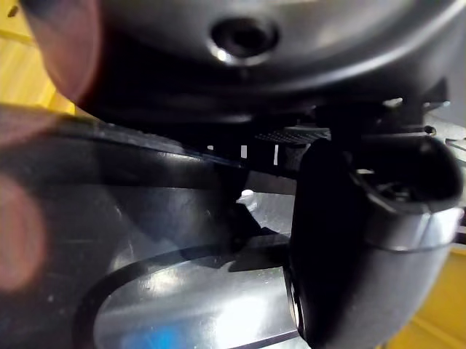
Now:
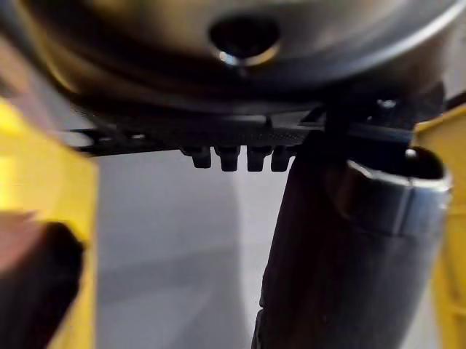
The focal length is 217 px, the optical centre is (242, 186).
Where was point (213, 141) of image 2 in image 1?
on the gripper
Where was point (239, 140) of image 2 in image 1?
on the gripper
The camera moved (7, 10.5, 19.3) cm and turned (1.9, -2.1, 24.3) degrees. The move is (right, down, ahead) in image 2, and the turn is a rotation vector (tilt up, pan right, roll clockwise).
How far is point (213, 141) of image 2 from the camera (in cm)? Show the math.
Same point in image 1: it moves with the camera, so can't triangulate
Estimated depth ~ 6.2 cm
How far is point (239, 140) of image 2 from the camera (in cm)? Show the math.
Same point in image 1: it moves with the camera, so can't triangulate
Estimated depth ~ 6.1 cm
